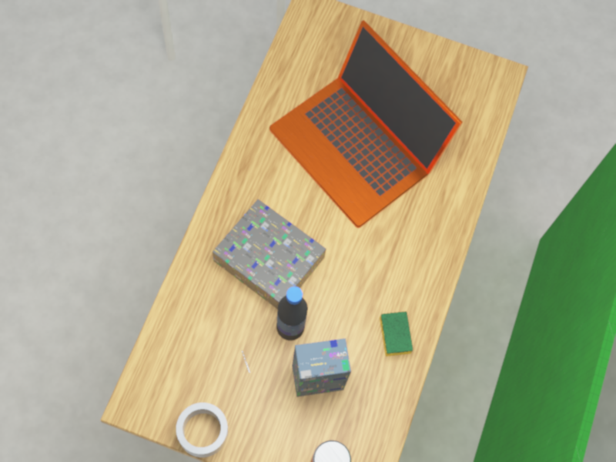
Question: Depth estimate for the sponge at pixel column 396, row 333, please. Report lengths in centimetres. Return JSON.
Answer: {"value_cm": 198}

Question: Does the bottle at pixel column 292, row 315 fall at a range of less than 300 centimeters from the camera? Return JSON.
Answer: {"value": true}

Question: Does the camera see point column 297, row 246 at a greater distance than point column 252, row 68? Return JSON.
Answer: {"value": false}

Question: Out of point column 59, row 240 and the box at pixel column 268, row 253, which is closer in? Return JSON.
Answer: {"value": "box at pixel column 268, row 253"}

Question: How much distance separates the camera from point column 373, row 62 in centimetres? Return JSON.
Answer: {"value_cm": 209}

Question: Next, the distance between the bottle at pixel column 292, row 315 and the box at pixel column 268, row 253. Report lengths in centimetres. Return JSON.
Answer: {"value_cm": 20}

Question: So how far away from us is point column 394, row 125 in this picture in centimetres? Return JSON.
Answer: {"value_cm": 214}

